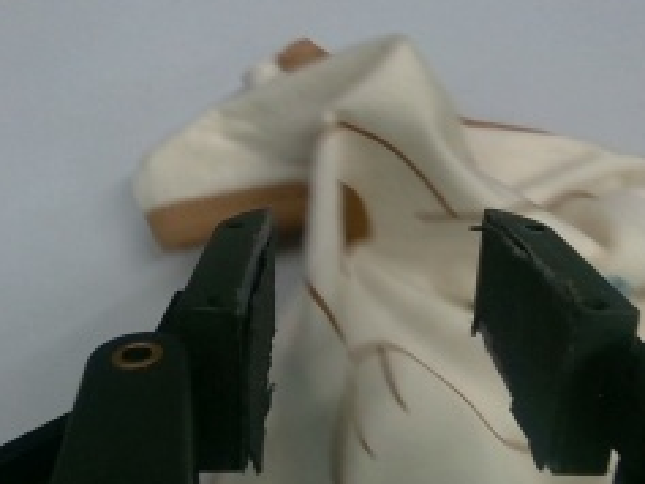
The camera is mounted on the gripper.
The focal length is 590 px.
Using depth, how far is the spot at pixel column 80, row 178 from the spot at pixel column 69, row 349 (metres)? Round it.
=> 0.06 metres.
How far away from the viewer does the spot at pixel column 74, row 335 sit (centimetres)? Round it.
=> 17 centimetres.
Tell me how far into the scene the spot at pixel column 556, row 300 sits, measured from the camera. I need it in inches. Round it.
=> 3 inches.
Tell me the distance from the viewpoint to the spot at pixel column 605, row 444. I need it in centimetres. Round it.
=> 8 centimetres.
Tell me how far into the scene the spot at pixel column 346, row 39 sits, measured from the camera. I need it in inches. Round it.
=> 9 inches.
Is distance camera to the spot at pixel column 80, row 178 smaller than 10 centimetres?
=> No.
